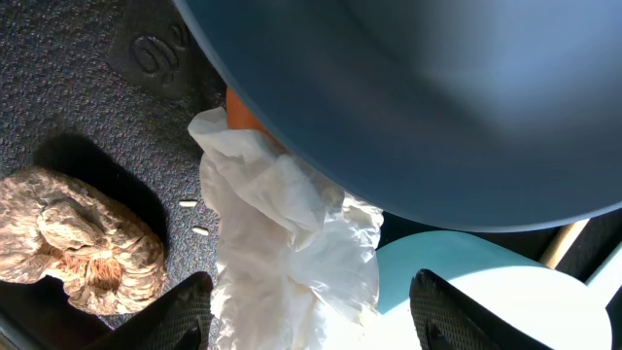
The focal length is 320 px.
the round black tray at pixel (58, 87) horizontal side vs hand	left
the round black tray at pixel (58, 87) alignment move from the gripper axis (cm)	8.5 left, 5.2 up
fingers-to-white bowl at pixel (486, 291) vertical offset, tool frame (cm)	1.0 down
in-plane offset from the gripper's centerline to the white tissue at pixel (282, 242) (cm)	0.7 left, 2.3 up
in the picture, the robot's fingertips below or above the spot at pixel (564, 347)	above
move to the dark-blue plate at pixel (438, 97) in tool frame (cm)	5.0 right, 4.6 up, 5.3 forward
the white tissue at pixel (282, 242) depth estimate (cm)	7.9
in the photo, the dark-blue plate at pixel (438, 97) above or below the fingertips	above
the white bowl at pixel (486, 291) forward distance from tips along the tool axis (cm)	0.8
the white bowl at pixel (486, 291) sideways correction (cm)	6.0 right
